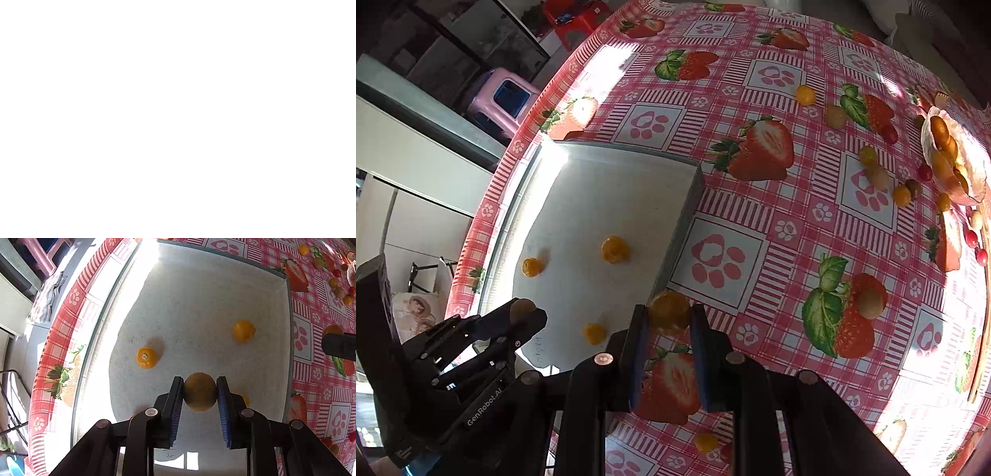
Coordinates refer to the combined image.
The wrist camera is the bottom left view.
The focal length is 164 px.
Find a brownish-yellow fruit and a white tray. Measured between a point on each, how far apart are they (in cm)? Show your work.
Brownish-yellow fruit: pixel (200, 392), depth ≈ 10.7 cm
White tray: pixel (156, 245), depth ≈ 18.8 cm
Offset across the image ≈ 17.1 cm
Depth offset = 18.8 - 10.7 = 8.1 cm
Distance = √(offset across the image² + depth offset²) = √(17.1² + 8.1²) = 18.9 cm
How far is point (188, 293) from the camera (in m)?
0.199
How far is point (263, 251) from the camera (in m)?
0.251
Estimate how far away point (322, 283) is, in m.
0.254
